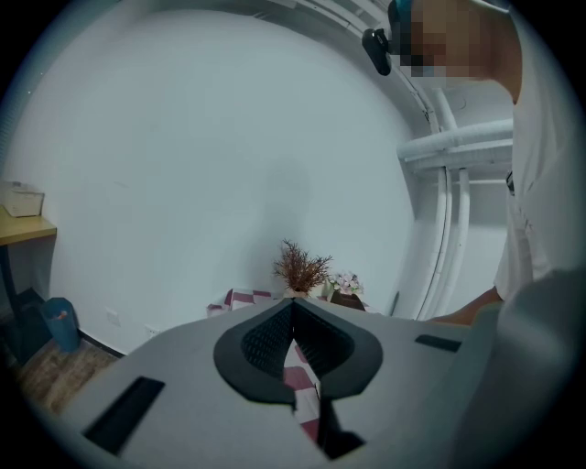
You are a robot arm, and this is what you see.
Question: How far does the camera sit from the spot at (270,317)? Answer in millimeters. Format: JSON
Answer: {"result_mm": 78}

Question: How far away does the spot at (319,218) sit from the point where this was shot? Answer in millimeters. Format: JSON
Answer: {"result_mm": 680}

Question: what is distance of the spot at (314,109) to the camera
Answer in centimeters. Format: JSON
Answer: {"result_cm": 60.7}

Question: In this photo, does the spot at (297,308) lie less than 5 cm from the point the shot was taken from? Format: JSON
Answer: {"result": false}

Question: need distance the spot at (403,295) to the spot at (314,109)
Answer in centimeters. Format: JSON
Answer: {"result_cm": 170.5}

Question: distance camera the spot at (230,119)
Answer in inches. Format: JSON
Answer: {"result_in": 18.3}

